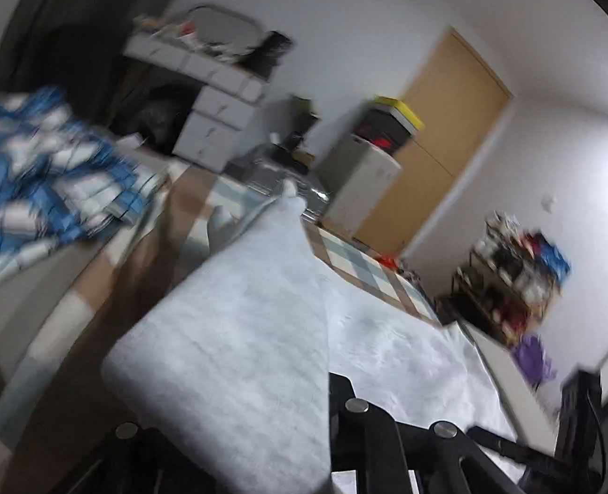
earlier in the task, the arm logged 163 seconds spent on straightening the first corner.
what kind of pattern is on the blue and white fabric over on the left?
it has a plaid, checked pattern.

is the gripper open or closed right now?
it's hard to tell, since the white cloth in front hides much of the gripper.

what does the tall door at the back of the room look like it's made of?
it looks like it's made of wood.

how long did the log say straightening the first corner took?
163 seconds

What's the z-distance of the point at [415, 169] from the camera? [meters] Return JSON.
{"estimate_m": 2.32}

